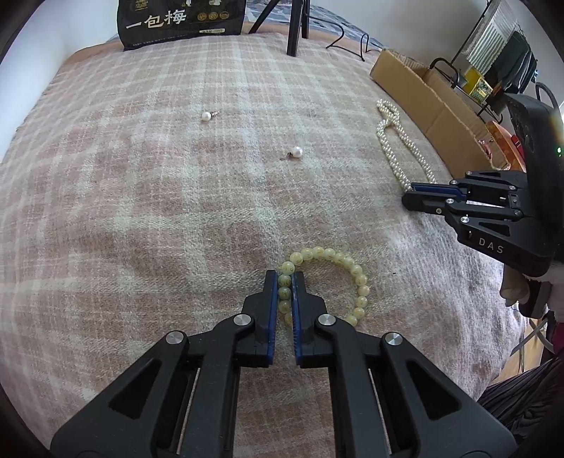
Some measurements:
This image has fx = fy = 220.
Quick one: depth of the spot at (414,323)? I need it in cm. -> 13.0 cm from the camera.
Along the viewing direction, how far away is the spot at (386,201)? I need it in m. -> Around 0.170 m.
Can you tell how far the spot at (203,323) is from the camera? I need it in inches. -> The camera is 4.2 in from the spot at (203,323).
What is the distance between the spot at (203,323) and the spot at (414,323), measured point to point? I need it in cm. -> Close to 14.7 cm.
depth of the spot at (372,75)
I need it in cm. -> That's 28.4 cm.
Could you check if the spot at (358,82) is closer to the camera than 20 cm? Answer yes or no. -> No
